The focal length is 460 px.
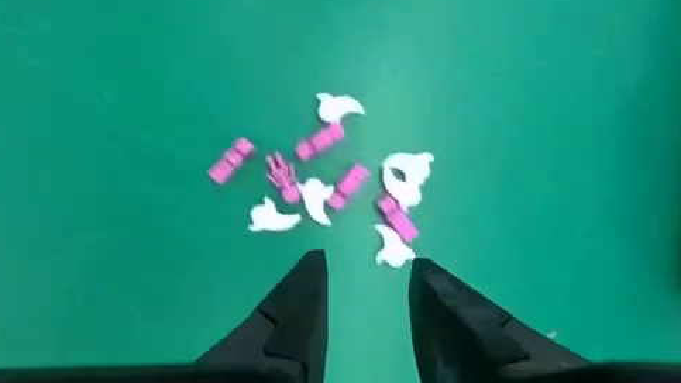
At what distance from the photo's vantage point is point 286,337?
0.07 meters

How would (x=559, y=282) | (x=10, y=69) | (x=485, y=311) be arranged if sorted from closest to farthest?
(x=485, y=311) < (x=10, y=69) < (x=559, y=282)

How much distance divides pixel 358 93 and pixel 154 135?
140 mm

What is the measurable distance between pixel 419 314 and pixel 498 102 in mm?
273

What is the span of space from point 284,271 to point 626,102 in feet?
0.93

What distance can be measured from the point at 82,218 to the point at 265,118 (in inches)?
5.36

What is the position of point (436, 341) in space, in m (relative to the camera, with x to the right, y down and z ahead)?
(0.017, 0.027, 0.082)

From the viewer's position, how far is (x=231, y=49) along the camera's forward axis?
30.3 centimetres

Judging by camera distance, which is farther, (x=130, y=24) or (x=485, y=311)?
(x=130, y=24)

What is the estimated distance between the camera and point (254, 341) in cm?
6.5

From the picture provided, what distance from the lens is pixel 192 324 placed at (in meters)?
0.30

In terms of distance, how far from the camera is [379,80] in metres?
0.32

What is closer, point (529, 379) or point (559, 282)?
point (529, 379)

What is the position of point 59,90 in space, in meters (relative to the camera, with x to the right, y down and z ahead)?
(-0.181, -0.065, 0.289)

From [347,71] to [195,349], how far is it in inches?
8.53

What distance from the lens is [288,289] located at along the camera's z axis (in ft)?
0.28

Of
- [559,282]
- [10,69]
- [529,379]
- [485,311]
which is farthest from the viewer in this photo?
[559,282]

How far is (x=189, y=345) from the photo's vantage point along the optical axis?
304 mm

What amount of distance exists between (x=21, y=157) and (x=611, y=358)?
440mm

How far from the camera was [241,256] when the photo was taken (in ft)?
1.00

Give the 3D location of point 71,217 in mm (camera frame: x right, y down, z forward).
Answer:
(-175, 17, 291)

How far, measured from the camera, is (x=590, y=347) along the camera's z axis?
34.6cm
